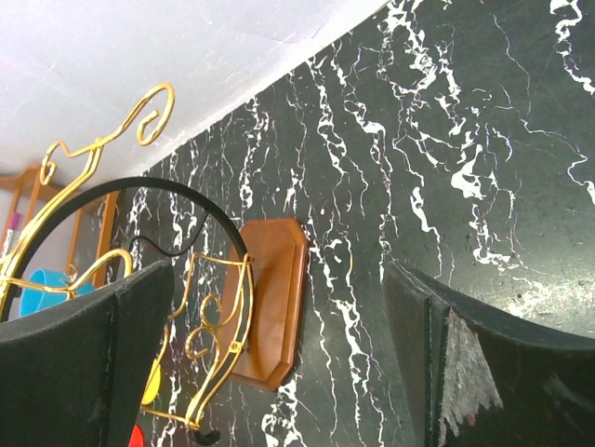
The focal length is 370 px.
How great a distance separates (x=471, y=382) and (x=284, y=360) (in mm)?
375

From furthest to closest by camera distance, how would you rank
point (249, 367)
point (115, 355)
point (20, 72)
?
1. point (20, 72)
2. point (249, 367)
3. point (115, 355)

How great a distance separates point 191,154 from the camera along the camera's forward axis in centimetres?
68.8

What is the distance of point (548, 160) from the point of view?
330 mm

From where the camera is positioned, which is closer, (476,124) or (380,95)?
(476,124)

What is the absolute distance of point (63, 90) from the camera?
59.6 centimetres

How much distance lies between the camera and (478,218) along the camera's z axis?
0.354 m

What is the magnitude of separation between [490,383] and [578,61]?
392 mm

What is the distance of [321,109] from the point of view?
0.517 meters

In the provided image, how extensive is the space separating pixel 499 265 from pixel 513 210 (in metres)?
0.053

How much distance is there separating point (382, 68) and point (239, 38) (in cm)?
22.3

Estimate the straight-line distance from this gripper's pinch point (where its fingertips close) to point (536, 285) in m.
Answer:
0.270

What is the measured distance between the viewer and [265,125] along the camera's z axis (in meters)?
0.581

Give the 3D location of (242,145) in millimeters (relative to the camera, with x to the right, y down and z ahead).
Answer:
(-92, -134, 603)

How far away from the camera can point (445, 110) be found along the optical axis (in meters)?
0.402

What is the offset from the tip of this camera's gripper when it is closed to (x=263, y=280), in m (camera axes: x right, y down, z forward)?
(-0.037, 0.053, 0.330)

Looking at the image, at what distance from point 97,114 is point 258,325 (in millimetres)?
489

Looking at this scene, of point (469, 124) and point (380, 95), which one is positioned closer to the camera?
point (469, 124)

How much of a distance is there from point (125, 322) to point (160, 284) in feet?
0.099

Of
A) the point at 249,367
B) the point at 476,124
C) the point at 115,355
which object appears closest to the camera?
the point at 115,355

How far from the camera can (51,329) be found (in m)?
0.078

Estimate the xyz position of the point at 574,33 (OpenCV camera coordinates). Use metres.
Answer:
(0.262, -0.183, 0.345)

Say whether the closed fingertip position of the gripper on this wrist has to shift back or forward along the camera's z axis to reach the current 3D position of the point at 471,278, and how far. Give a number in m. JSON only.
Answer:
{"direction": "forward", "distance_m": 0.194}

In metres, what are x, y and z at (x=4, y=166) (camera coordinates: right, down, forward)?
(-0.615, -0.127, 0.756)

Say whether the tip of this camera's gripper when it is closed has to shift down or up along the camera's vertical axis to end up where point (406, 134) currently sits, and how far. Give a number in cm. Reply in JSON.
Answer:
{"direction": "up", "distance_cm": 12.4}

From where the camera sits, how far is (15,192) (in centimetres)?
81.4

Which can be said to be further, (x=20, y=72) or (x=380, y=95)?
(x=20, y=72)
